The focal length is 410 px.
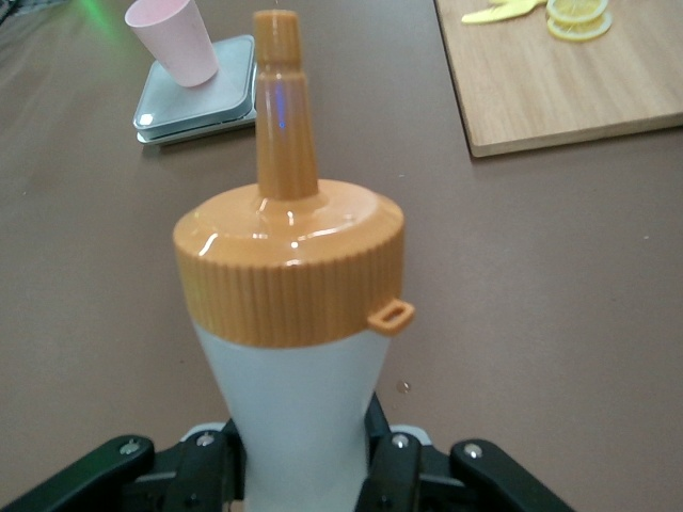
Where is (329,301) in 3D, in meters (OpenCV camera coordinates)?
(-0.003, 0.008, 0.073)

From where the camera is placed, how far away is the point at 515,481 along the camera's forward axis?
0.320ft

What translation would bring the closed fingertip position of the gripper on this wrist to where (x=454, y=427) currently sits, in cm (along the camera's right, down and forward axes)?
(8.6, 5.6, 11.7)

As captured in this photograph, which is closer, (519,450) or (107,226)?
(519,450)

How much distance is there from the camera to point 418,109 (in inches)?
17.38

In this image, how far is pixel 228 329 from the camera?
75 mm

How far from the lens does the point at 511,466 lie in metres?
0.104

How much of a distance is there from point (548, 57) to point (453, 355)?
0.322 meters

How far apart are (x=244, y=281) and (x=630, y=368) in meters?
0.301

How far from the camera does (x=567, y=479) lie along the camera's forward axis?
25.2 cm

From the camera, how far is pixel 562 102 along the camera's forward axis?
0.380 metres

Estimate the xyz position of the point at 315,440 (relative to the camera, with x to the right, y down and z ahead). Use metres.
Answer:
(-0.007, 0.041, 0.093)

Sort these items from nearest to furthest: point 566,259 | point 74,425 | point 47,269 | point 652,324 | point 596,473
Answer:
point 596,473 → point 652,324 → point 566,259 → point 74,425 → point 47,269

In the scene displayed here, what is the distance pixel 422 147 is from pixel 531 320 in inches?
7.87

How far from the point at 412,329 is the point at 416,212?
0.364ft

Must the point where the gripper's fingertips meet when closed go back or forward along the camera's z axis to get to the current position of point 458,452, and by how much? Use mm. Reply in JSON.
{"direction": "back", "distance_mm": 53}

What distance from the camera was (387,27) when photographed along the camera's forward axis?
1.736 ft

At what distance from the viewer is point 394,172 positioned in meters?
0.405

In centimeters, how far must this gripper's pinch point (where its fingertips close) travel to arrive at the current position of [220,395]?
19.5

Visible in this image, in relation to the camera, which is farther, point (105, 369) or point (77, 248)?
point (77, 248)

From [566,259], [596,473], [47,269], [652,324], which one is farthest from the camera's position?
[47,269]

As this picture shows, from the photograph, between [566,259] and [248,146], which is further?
[248,146]

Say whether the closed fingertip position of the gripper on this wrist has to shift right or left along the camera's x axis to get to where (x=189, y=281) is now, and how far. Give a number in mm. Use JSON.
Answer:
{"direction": "left", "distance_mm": 18}

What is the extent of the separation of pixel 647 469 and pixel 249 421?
0.270m

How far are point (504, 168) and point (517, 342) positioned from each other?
0.545 feet

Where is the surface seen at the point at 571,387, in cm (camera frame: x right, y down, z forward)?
(15.4, 8.8, 27.7)

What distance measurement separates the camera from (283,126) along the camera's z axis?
7.8 cm
